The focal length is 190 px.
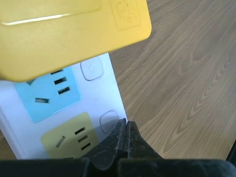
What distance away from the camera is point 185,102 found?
267 millimetres

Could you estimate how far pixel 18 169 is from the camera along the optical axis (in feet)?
0.111

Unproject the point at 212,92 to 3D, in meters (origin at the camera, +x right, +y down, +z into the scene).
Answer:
(0.162, 0.006, 0.321)

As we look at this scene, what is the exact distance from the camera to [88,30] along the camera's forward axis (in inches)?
2.48

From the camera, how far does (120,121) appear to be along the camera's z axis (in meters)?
0.137

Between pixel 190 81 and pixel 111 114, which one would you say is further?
pixel 190 81

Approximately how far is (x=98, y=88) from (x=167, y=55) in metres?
0.130

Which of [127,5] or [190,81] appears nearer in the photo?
[127,5]

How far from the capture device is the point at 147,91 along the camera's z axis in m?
0.215

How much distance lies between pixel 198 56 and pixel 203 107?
0.084m

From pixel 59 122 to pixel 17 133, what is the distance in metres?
0.022

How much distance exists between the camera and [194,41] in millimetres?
275

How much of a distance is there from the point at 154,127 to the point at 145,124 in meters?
0.018

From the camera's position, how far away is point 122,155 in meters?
0.083

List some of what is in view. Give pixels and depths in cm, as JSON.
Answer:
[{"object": "socket", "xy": [48, 100], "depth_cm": 11.0}]

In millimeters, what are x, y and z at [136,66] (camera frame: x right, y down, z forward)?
(20, -23, 203)

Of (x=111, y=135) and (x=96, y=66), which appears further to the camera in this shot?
(x=96, y=66)

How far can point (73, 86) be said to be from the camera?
0.121 metres
